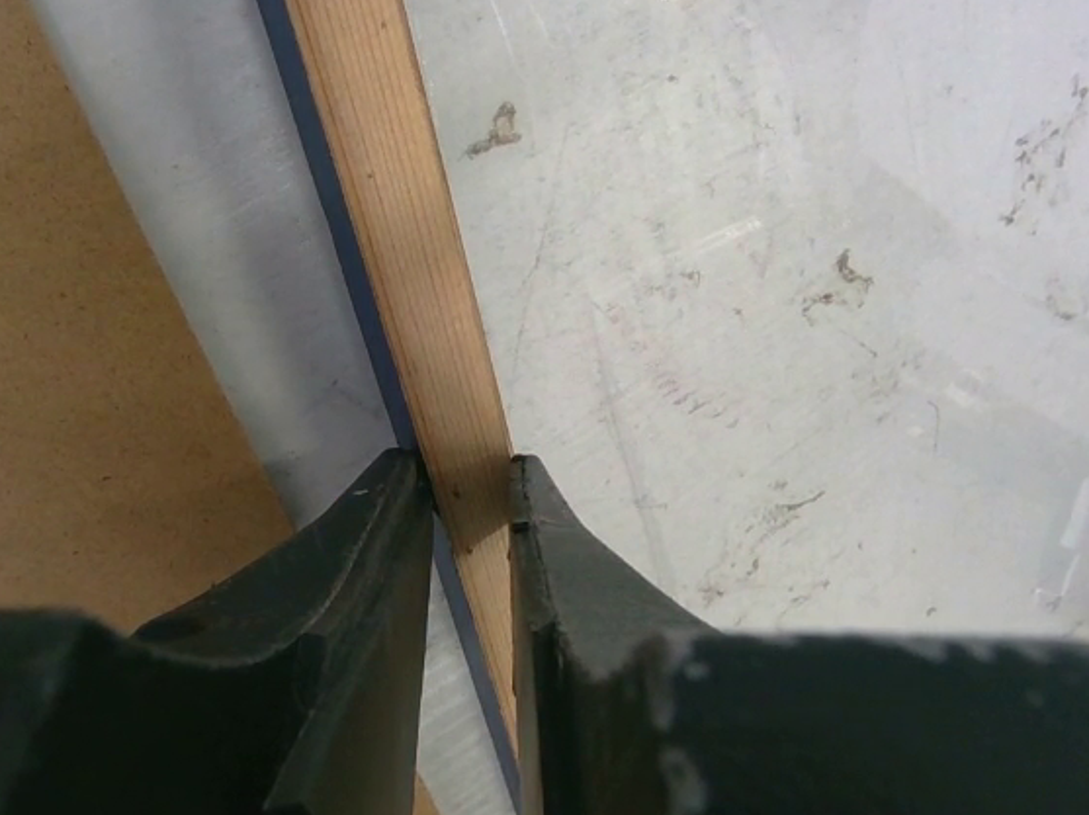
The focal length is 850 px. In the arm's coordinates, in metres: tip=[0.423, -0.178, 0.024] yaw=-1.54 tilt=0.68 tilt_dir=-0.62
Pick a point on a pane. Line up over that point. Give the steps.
Pane: pixel (880, 147)
Going straight down, the gripper lands at: (464, 470)
Offset right in the picture: about 0.107 m
Offset up in the picture: about 0.050 m
Picture right, in the arm's axes = (cos(yaw), sin(yaw)) = (cos(-1.54), sin(-1.54)) = (0.031, -1.000)
Picture up, in the arm's axes = (-sin(yaw), cos(yaw)) = (1.000, 0.031)
Move = offset right * picture right + offset up * picture up = 0.107 * (0.031, -1.000) + 0.050 * (1.000, 0.031) = (0.053, -0.105) m
Goal = tip + move = (0.423, -0.178) + (0.053, -0.105) = (0.476, -0.283) m
Length of the move = sqrt(0.053^2 + (-0.105)^2) = 0.118 m
Lined up to begin with (within 0.02 m)? 0.118 >= 0.02, so no
